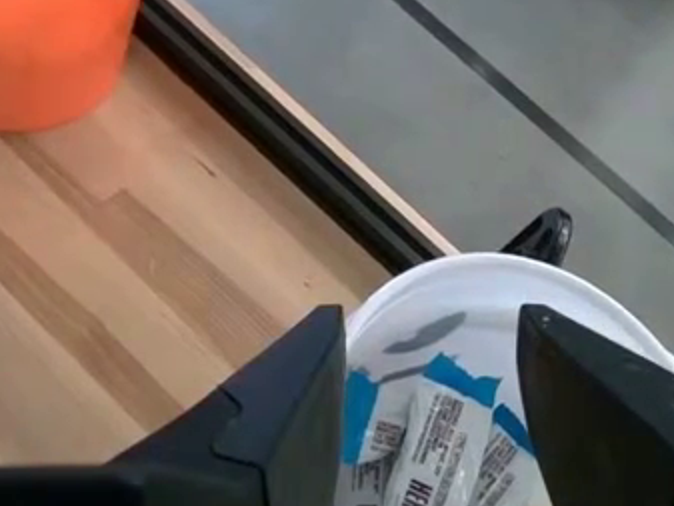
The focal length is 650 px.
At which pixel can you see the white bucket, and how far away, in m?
(499,369), 0.261 m

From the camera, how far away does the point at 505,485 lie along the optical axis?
26.7cm

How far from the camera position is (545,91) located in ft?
6.12

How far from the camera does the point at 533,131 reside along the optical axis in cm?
176.8

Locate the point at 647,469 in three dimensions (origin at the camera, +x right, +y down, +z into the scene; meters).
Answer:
(0.031, 0.022, 0.065)

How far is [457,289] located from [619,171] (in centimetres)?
177.0

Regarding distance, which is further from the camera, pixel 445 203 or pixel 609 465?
pixel 445 203

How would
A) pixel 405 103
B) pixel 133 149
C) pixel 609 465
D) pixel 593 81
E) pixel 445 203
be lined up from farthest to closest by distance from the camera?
pixel 593 81, pixel 405 103, pixel 445 203, pixel 133 149, pixel 609 465

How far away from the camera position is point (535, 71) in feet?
6.22

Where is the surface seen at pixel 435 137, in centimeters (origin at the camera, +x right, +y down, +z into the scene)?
(25.2, -29.7, 163.4)

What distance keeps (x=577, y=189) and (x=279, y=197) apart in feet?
5.03

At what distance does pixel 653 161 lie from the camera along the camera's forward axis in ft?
6.16

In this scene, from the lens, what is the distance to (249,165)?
0.35 meters

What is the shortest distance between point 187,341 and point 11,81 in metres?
0.14

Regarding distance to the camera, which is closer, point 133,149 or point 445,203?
point 133,149

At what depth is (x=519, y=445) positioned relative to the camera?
0.27 metres

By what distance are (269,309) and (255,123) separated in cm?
10.3

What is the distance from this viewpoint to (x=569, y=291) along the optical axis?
232 millimetres
